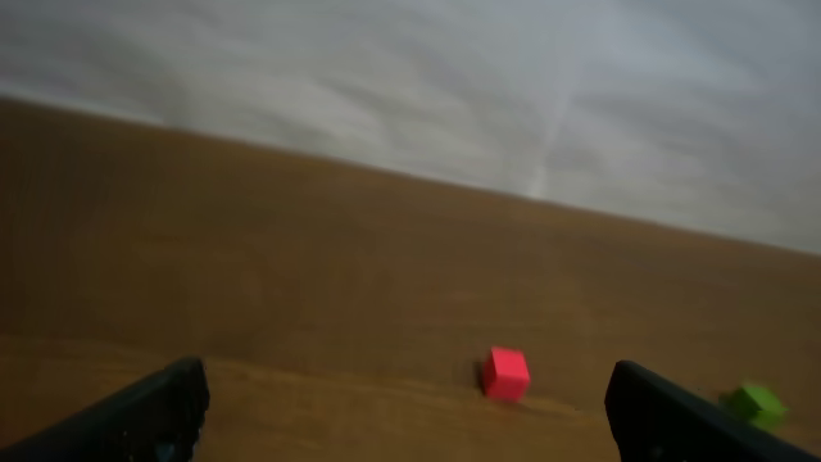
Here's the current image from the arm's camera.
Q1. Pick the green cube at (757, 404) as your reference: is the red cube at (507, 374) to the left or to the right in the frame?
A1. left

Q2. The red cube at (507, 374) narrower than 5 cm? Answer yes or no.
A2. yes

